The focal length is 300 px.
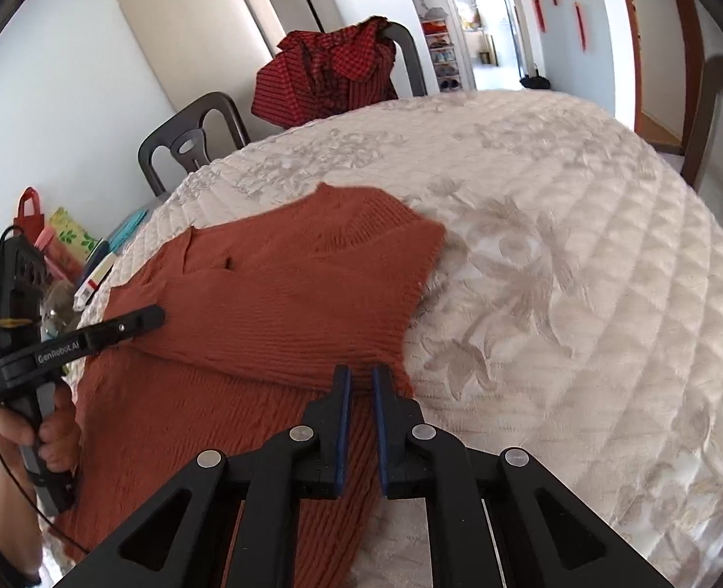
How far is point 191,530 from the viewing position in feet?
0.131

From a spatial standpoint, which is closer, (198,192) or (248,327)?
(248,327)

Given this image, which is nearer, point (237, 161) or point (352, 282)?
point (352, 282)

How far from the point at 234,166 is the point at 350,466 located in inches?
20.86

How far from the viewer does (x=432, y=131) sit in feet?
0.985

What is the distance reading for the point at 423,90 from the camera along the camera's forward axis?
615 millimetres

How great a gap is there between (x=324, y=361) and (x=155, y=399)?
0.429 feet

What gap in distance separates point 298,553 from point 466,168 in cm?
27.7

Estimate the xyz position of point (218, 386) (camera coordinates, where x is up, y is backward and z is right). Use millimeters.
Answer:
(-52, -150, -81)

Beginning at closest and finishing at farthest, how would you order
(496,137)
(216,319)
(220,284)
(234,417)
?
(234,417) → (216,319) → (220,284) → (496,137)

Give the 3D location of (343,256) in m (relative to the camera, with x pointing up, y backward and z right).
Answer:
(0.022, -0.180, -0.011)

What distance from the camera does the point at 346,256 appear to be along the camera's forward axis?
17.9 cm

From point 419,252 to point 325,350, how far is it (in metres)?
0.074

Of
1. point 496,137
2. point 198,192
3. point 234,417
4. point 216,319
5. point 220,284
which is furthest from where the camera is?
point 198,192

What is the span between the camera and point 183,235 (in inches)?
12.36

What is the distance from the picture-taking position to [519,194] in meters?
0.187

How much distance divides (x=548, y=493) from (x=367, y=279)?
0.131m

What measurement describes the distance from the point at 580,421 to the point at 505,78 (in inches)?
166.09

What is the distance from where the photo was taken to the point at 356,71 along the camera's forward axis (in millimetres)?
570

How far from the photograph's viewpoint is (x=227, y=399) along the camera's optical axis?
143 mm

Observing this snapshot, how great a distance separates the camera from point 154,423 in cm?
14.5

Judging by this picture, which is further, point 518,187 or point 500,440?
point 518,187

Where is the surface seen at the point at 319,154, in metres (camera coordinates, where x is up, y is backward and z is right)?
(0.179, -0.354, -0.053)
